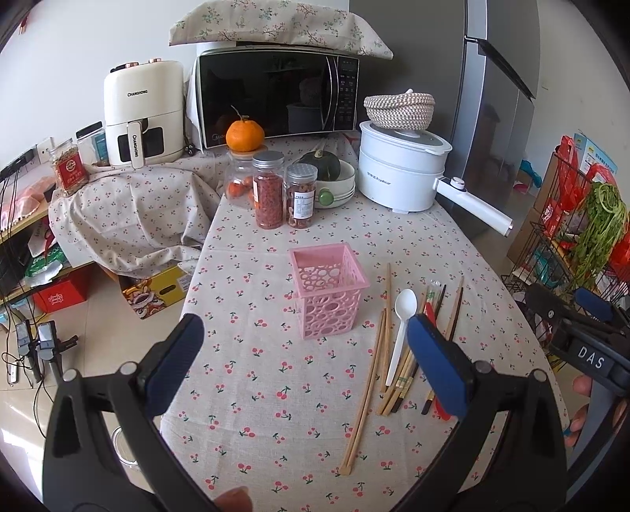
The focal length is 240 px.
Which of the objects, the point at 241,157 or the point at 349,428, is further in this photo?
the point at 241,157

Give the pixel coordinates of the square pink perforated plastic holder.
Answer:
(329, 290)

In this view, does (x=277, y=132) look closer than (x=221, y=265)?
No

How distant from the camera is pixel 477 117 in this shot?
1.484ft

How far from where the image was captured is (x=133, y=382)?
0.06 m

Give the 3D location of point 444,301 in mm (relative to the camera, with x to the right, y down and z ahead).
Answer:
(236, 91, 352)

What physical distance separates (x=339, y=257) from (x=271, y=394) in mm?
190

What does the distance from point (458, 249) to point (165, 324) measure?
32.24 inches

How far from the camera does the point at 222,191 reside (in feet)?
2.09

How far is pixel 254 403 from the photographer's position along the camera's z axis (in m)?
0.23

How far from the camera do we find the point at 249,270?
39.5 cm

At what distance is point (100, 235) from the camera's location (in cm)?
47.8

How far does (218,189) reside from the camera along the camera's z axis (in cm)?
63.3

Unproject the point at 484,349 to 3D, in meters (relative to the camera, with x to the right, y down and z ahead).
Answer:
(0.277, 0.157, 0.270)

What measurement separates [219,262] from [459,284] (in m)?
0.44

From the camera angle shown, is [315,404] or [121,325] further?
[121,325]

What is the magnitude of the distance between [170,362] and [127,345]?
0.73 metres

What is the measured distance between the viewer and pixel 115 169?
1.543ft
